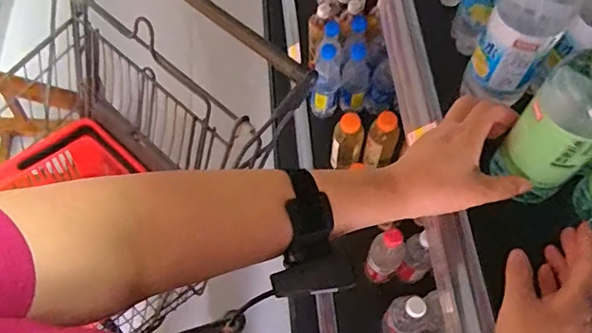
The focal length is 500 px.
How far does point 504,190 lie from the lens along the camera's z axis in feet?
1.436

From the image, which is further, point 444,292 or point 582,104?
point 444,292

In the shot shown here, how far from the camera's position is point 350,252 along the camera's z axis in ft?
3.666

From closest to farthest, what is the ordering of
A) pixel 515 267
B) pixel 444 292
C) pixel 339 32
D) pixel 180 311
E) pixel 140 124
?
pixel 515 267 < pixel 444 292 < pixel 140 124 < pixel 180 311 < pixel 339 32

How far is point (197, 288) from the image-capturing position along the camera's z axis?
105.8 centimetres

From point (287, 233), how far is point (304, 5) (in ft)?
3.811

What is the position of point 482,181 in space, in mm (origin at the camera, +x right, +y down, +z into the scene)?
(161, 13, 432)

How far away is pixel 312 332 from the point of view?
1.157 metres

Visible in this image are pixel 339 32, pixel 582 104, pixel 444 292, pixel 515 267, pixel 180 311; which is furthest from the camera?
pixel 339 32

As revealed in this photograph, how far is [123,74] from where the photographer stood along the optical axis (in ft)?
2.987

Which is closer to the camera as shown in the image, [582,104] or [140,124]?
[582,104]

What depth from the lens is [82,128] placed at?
1033 millimetres

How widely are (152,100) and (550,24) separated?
0.657 meters

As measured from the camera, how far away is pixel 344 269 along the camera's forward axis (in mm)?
1127

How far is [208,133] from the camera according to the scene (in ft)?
2.628

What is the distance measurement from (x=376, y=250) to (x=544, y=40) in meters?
0.564

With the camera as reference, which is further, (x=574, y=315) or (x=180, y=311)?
(x=180, y=311)

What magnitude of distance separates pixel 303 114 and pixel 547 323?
87.4cm

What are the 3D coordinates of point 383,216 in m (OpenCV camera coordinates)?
(0.075, 0.043, 0.430)

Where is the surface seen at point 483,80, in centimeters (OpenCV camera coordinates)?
(18.9, -8.7, 50.3)

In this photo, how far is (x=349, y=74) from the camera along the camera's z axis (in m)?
1.175

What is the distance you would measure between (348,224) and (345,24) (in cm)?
83.5

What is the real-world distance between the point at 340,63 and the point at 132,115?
1.573 ft
